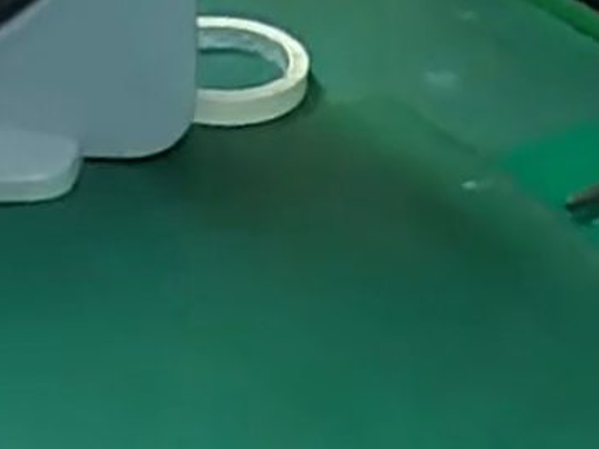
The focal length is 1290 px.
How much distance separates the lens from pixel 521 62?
0.772 meters

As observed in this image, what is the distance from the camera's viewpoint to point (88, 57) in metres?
0.618

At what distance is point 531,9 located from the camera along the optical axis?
841 millimetres

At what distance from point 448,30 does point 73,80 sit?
26.9 cm

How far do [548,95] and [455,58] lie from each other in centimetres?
6.9

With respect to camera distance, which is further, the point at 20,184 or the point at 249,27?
the point at 249,27

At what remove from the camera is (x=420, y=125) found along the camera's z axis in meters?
0.680

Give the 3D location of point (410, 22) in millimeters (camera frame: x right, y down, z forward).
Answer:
(69, -125, 792)

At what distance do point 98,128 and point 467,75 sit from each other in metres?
0.234

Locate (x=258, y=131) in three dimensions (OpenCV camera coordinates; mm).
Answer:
(-22, -50, 696)

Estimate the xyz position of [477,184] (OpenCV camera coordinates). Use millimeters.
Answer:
(89, -20, 642)

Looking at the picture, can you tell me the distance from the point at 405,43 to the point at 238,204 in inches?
8.00

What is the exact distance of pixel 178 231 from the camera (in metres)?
0.603

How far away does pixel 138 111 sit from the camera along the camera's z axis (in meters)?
0.644

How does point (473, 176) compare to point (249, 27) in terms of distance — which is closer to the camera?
point (473, 176)

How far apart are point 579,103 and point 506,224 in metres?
0.143

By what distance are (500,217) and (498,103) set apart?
0.341 ft

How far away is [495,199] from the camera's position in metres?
0.635

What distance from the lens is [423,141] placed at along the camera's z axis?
66.3cm

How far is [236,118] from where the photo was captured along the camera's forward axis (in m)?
0.698

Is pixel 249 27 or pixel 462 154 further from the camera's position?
pixel 249 27
